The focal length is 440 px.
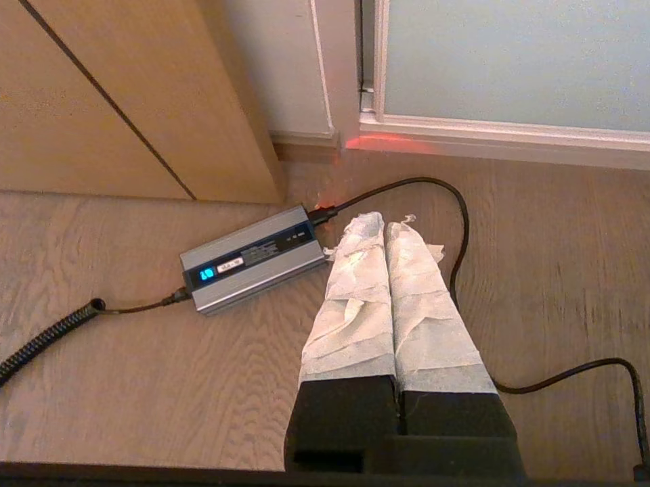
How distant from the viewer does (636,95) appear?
636mm

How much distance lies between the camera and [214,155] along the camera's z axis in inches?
25.17

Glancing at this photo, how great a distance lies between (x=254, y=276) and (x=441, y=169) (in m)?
0.39

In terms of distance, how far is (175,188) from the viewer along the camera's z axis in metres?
0.76

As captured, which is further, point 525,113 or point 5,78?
point 525,113

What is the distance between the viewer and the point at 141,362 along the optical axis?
28.89 inches

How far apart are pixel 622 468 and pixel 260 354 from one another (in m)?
0.57

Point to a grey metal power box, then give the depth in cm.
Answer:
(254, 258), 72.1 cm

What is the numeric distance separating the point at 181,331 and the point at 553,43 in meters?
0.70

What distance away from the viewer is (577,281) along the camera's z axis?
0.72 metres

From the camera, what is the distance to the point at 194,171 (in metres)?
0.69

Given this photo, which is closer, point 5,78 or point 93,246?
point 5,78

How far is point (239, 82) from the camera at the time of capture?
1.688 feet

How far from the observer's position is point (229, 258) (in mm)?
723

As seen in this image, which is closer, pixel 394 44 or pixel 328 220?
pixel 394 44

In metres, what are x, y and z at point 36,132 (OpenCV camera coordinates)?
(-0.398, -0.154, 0.621)

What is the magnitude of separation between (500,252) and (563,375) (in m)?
0.22

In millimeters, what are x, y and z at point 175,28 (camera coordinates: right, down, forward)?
(-141, -202, 421)
